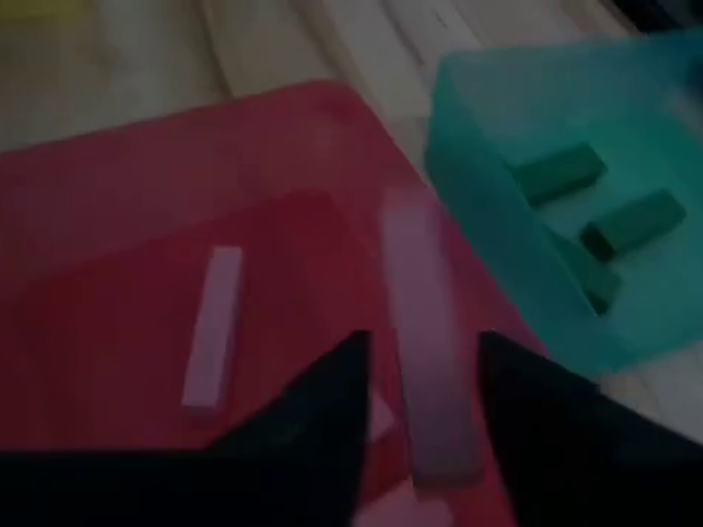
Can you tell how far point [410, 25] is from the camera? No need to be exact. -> Approximately 15 in.
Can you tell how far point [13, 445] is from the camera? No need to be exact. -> Approximately 8 in.
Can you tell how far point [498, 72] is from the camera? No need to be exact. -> Approximately 11 in.
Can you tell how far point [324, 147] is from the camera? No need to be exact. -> Approximately 10 in.
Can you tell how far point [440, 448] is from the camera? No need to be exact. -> Approximately 4 in.
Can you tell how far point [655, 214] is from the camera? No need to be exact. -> Approximately 12 in.
